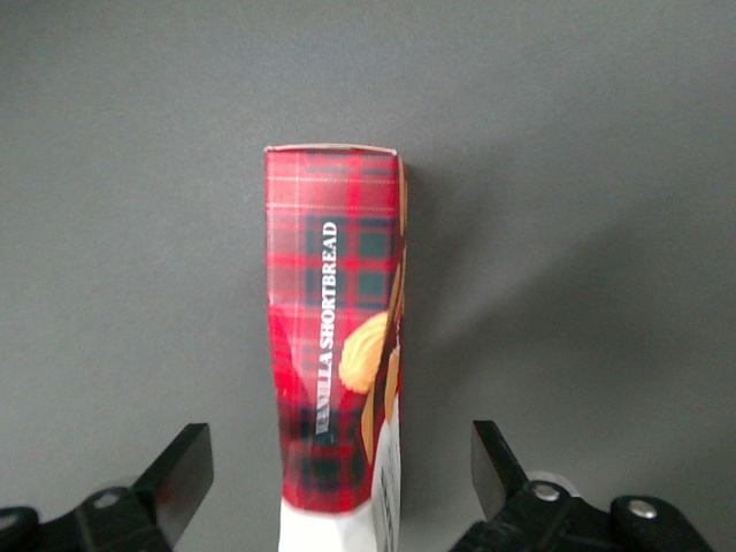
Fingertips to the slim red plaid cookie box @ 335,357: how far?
3.9 cm
